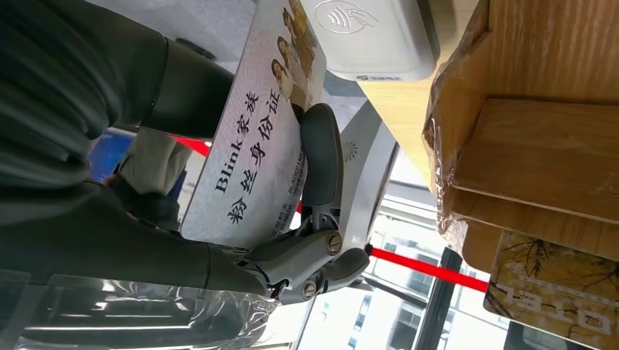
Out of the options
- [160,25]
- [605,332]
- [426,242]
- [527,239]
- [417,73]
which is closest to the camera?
[605,332]

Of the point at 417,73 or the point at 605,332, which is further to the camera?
the point at 417,73

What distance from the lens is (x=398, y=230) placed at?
4.17 m

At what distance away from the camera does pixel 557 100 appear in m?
0.15

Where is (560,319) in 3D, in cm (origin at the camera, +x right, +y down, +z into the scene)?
(9.8, 5.4, 12.1)

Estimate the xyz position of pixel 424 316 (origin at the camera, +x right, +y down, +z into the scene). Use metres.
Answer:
(1.262, 1.503, 3.405)

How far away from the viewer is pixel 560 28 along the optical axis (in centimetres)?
12.6

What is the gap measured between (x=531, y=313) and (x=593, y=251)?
44 mm

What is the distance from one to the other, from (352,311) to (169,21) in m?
3.72

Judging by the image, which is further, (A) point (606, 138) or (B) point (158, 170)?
(B) point (158, 170)

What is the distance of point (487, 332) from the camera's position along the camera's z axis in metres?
3.23

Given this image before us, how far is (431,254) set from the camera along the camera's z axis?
384.8 centimetres

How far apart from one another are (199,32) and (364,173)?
58.25 inches

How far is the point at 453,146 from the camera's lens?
149 millimetres

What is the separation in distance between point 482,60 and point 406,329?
411.4 centimetres

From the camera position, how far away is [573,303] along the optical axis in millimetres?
125

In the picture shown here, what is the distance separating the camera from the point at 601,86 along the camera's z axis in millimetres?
134

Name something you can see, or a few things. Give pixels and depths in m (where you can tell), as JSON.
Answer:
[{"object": "reader", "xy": [372, 37], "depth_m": 0.197}, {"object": "ID card", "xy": [259, 146]}]
